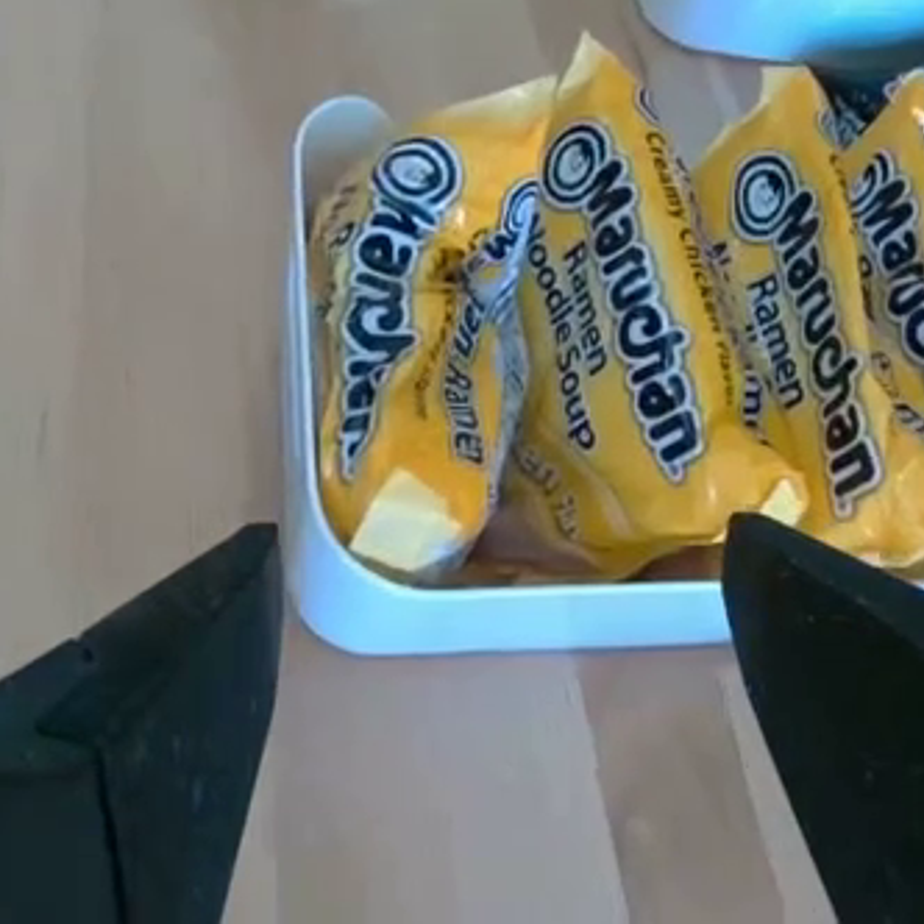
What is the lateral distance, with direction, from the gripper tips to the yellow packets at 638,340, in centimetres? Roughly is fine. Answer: 4 cm right
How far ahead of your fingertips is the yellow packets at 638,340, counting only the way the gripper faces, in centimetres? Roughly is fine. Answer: 11 cm
